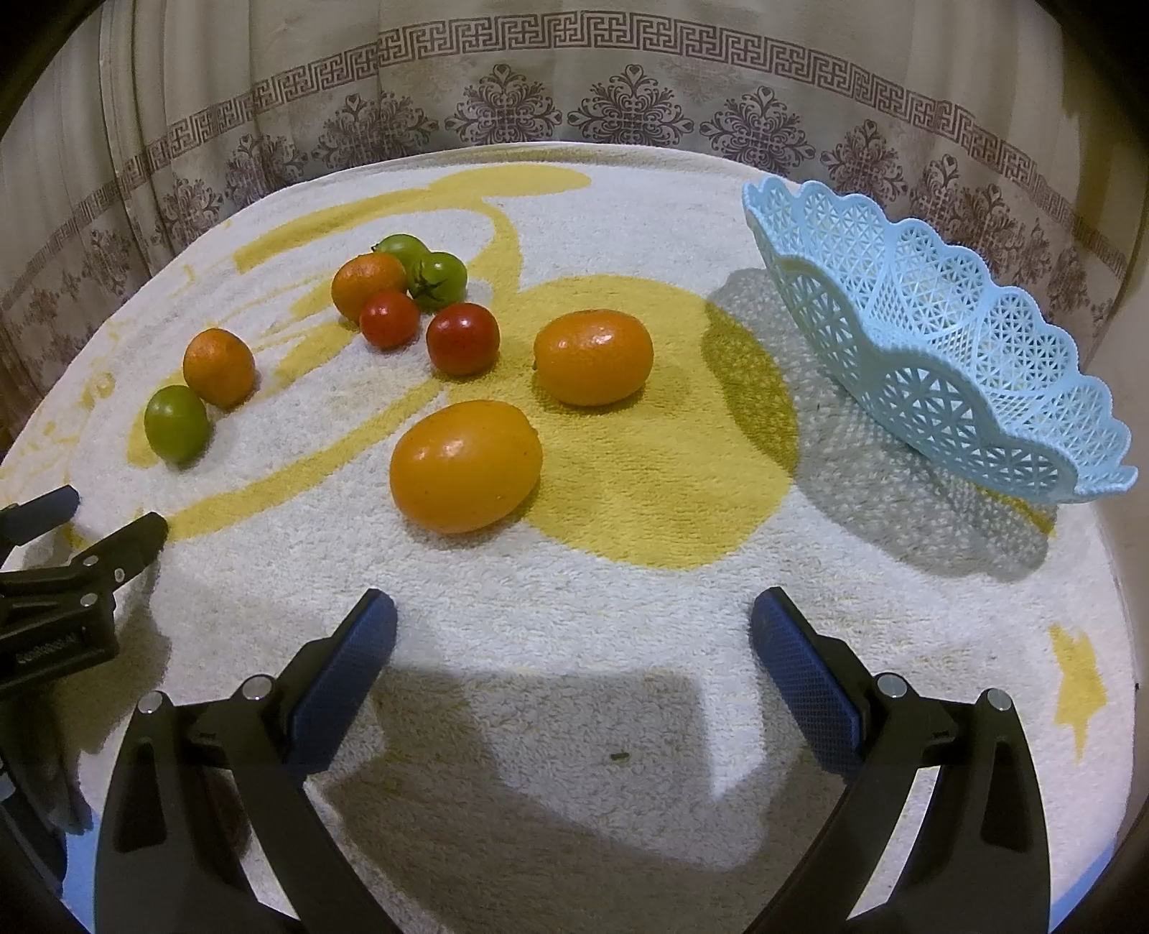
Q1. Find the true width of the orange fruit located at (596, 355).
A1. 4.1 cm

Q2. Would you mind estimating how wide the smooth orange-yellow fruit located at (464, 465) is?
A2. 4.3 cm

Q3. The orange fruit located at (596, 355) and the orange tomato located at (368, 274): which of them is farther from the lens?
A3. the orange tomato

